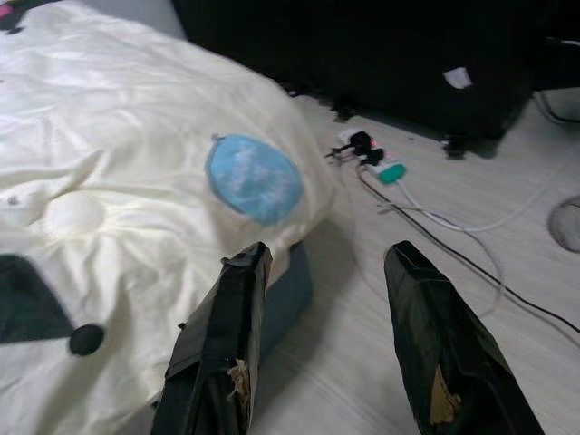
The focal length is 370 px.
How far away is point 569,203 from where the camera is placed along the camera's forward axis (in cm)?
66.4

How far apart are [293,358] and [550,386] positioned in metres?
0.38

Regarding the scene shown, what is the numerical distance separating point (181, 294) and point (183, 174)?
8.8 centimetres

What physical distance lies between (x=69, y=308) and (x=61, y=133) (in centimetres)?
13.3

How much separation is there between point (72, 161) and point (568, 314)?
70.1cm

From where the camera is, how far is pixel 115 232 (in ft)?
0.79

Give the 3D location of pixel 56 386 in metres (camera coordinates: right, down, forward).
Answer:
(-0.131, 0.097, 0.203)

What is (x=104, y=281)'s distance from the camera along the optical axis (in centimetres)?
23.3

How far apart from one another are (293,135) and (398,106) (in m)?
0.56

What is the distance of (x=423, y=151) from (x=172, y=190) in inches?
28.20

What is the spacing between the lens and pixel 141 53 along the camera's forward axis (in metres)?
0.36

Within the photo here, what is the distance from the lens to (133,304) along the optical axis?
0.776 feet

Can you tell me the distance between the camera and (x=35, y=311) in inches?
8.25

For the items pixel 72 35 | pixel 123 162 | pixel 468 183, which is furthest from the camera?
pixel 468 183

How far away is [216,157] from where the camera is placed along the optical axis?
0.29 metres

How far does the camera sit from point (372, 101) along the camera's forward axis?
2.844 feet

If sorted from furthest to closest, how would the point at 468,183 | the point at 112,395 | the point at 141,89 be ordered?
the point at 468,183, the point at 141,89, the point at 112,395

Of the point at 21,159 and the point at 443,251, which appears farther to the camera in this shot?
the point at 443,251

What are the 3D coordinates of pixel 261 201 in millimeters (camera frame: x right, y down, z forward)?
(-24, -9, 305)

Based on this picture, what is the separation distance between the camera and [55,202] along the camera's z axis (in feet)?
0.80

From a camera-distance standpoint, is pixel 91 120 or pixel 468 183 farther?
pixel 468 183

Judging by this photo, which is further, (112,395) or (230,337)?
(112,395)

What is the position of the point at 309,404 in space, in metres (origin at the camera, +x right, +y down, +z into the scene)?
(0.029, 0.297, 0.563)
